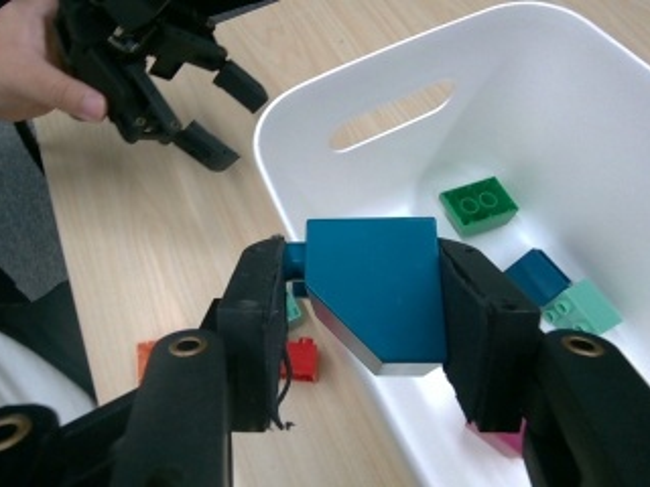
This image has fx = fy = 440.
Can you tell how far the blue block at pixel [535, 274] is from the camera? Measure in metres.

Roughly 0.285 metres from the viewpoint.

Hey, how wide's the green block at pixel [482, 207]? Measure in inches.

Approximately 1.7 inches.

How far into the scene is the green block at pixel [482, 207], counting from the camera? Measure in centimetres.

Roughly 31.2 centimetres.

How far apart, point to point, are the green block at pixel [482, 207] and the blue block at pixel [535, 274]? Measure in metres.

~0.058 metres

